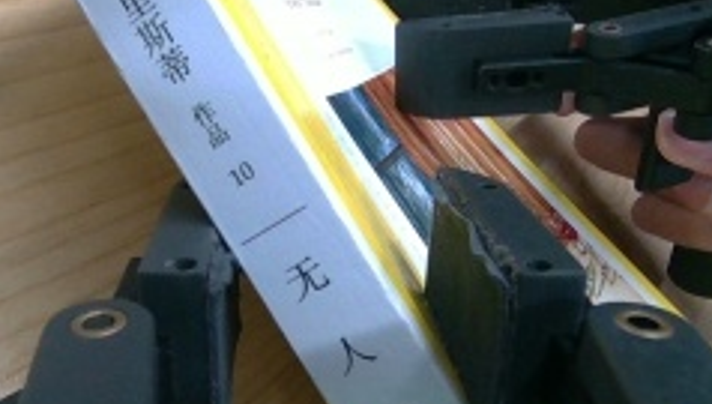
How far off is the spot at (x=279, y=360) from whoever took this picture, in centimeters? about 13.1cm
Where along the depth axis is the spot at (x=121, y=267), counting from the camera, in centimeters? about 12.0cm
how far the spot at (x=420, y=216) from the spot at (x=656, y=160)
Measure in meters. about 0.094m
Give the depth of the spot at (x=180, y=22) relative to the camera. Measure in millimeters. about 87mm
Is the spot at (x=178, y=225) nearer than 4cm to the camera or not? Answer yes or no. no
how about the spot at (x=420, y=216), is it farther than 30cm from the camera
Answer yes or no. no
